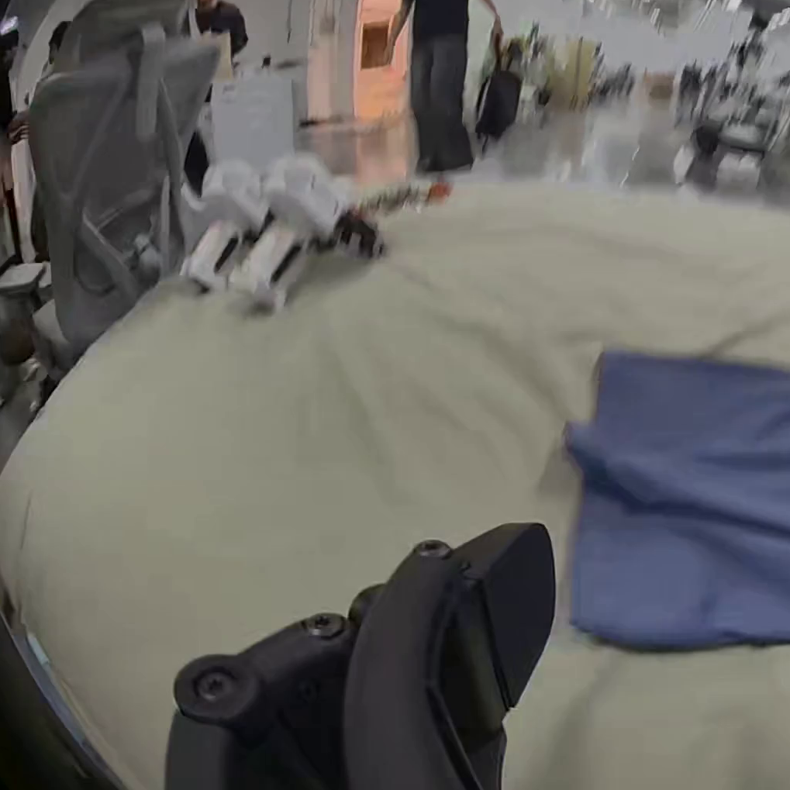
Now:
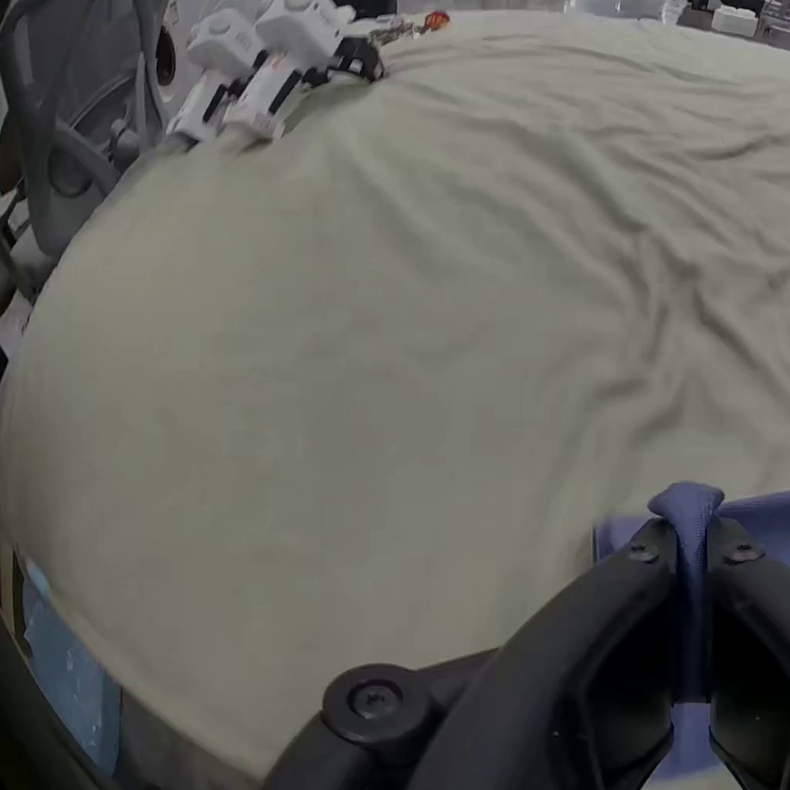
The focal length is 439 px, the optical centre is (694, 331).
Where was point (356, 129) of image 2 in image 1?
[347, 316]
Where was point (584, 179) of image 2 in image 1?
[549, 397]
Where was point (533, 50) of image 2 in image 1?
[524, 233]
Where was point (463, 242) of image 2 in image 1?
[426, 466]
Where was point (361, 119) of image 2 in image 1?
[353, 304]
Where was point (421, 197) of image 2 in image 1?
[393, 408]
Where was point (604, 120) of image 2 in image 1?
[578, 322]
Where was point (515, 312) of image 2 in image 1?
hidden
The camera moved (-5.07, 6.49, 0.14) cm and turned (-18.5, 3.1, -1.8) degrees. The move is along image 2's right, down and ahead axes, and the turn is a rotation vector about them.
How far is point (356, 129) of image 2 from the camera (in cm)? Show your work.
Same point in image 1: (347, 316)
Lens distortion: too large to triangulate
Depth ≈ 35.2 cm
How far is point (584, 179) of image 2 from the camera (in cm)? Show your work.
Same point in image 1: (549, 397)
Lens distortion: too large to triangulate
Depth ≈ 35.1 cm
